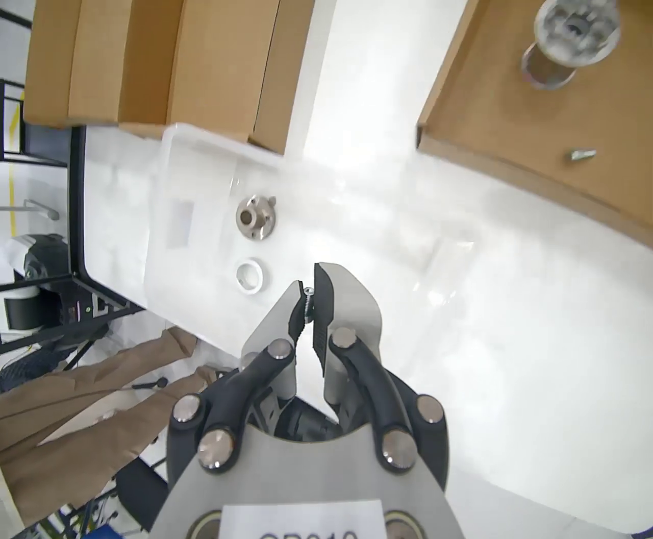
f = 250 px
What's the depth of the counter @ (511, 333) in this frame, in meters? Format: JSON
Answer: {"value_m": 0.243}
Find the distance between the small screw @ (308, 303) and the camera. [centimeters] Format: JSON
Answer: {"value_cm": 11.8}
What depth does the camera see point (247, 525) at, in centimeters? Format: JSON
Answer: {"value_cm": 4.6}
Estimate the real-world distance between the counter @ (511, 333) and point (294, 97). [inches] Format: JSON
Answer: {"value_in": 13.7}
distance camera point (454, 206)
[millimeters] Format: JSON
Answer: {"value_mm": 241}
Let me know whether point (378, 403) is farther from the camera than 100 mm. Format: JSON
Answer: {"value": false}
